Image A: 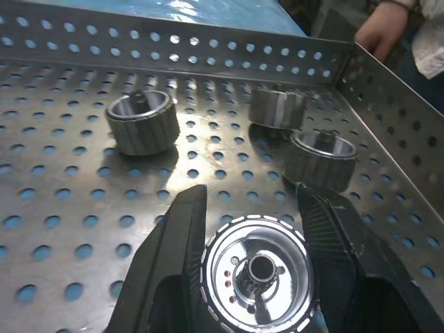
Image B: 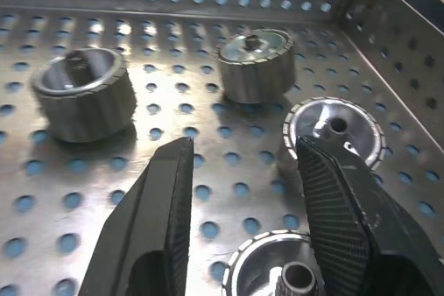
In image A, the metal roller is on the left.
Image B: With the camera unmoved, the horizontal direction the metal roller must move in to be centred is right.
